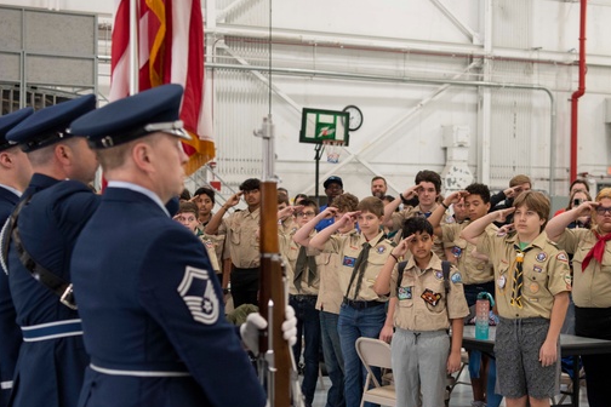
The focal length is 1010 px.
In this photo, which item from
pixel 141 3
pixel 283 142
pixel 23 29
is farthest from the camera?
pixel 283 142

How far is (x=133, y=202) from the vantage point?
2356 millimetres

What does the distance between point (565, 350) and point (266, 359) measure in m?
3.67

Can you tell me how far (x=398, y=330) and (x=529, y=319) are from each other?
81 centimetres

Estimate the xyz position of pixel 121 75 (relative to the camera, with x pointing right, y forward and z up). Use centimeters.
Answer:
(-76, 432, 53)

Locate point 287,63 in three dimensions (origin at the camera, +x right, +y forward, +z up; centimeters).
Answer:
(-26, 1600, 218)

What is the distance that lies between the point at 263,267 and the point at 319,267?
548 cm

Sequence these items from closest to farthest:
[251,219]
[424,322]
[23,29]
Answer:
[424,322] → [251,219] → [23,29]

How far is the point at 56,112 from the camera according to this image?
122 inches

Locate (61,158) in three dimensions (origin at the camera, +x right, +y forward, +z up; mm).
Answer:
(-717, 3041, 131)

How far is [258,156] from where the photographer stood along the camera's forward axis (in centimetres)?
1540

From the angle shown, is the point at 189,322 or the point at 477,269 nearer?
the point at 189,322

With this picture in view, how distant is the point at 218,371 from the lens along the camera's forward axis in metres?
2.25

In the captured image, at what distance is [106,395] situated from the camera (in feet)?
7.61

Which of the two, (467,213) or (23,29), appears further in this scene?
(23,29)

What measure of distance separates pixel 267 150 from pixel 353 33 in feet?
46.5

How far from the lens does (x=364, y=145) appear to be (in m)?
16.4

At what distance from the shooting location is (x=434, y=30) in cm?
1713

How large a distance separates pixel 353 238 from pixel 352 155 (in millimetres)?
9048

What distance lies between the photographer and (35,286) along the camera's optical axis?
2.91 m

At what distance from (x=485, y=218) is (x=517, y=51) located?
447 inches

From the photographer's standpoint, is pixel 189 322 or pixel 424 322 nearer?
pixel 189 322

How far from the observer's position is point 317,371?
8315mm
